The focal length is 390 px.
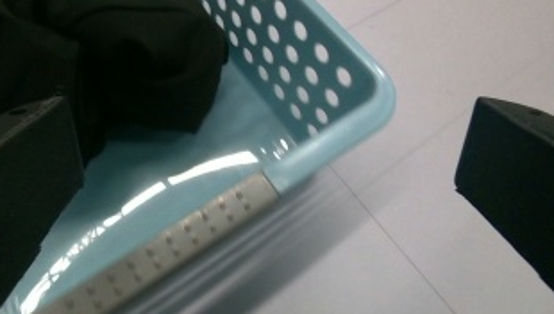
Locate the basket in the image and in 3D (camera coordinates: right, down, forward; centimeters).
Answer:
(327, 81), at (2.2, -3.4, 17.6)

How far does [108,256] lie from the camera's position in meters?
0.19

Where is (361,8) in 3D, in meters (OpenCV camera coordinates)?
(0.060, -0.108, 0.283)

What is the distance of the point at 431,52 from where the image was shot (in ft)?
0.90

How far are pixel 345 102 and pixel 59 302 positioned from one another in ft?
0.43

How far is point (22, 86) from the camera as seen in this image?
14.0 cm

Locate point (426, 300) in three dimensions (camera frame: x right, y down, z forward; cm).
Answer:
(7.4, 7.2, 20.4)

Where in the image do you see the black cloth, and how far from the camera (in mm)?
(68, 31), 144 mm

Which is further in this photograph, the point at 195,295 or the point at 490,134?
the point at 195,295

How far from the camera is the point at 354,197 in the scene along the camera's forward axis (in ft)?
0.72

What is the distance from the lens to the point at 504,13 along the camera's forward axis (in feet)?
0.99

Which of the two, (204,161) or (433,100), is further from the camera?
(433,100)

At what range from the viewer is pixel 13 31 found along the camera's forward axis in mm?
139

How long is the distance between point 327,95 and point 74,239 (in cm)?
14.3

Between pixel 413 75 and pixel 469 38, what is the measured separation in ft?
0.19

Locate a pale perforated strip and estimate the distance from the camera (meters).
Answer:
[158,268], 0.111 meters

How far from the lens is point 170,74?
16.3 centimetres

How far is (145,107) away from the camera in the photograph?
0.567 ft

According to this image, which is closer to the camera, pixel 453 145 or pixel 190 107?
pixel 190 107

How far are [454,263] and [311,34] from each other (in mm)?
141
